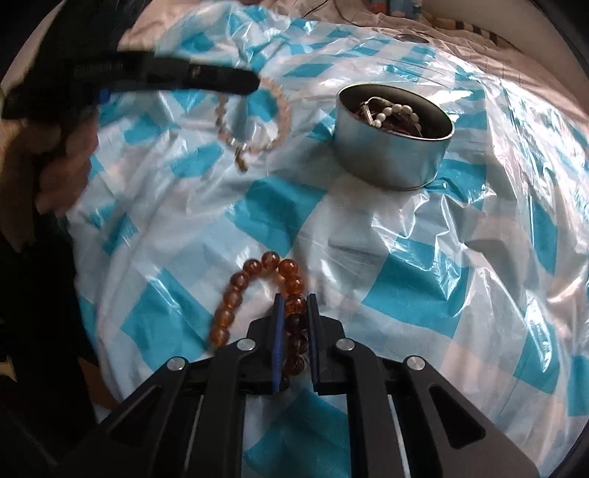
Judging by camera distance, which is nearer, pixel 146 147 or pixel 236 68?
pixel 236 68

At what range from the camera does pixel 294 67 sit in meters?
0.26

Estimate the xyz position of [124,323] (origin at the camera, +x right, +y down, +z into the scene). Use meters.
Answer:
(-0.113, 0.051, 0.112)

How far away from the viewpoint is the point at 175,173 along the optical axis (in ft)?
0.57

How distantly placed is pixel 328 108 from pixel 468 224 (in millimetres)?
172

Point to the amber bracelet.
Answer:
(239,290)

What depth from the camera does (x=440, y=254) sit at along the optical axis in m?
0.12

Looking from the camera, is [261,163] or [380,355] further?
[261,163]

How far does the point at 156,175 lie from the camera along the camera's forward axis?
16.9cm

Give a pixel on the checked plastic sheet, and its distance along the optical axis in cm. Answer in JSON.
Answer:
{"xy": [423, 276], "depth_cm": 11.3}

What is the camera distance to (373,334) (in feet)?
0.33

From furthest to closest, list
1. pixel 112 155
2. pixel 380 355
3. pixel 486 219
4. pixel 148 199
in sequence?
1. pixel 112 155
2. pixel 148 199
3. pixel 486 219
4. pixel 380 355

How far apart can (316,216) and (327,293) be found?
0.05 metres

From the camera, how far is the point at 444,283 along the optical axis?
0.356 feet

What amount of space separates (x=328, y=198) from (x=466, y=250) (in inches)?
4.10

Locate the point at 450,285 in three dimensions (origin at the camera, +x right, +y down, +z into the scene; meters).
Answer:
(0.089, 0.023, 0.107)

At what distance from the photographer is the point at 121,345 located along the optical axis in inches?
4.16

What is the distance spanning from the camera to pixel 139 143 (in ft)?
0.78

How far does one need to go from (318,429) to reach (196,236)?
135 mm
